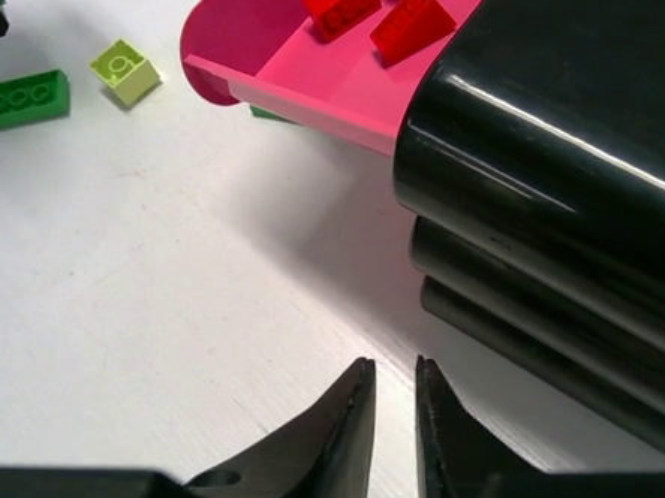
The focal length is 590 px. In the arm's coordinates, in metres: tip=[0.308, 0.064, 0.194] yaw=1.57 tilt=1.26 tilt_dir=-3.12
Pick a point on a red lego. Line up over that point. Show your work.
Red lego: pixel (340, 6)
Where the gripper would land: (432, 460)
Gap right in the picture ~ -0.036 m
Gap up in the picture ~ 0.193 m
Picture right, in the arm's axes = (cos(yaw), sin(yaw)) = (cos(1.57), sin(1.57)) = (0.001, 1.000)
Picture up, in the arm's axes = (-sin(yaw), cos(yaw)) = (-1.000, 0.001)
Move = gap right * picture right + gap up * picture up = -0.036 * (0.001, 1.000) + 0.193 * (-1.000, 0.001) = (-0.193, -0.036) m
New position = tip + move = (0.308, 0.064) + (-0.193, -0.036) = (0.115, 0.028) m
Length of the move = sqrt((-0.193)**2 + (-0.036)**2) = 0.196 m
Lined up before moving (within 0.02 m)? 0.196 >= 0.02, so no
